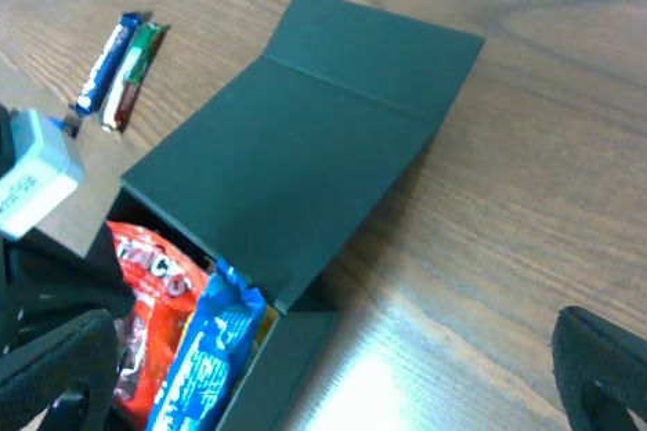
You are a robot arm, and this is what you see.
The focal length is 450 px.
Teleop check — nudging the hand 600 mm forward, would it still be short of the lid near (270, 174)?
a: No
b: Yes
a
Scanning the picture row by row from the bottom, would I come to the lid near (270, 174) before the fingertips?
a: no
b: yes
a
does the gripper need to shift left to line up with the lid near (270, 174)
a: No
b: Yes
b
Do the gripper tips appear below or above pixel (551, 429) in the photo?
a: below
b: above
b
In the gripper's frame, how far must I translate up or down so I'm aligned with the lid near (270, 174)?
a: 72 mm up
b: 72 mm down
b
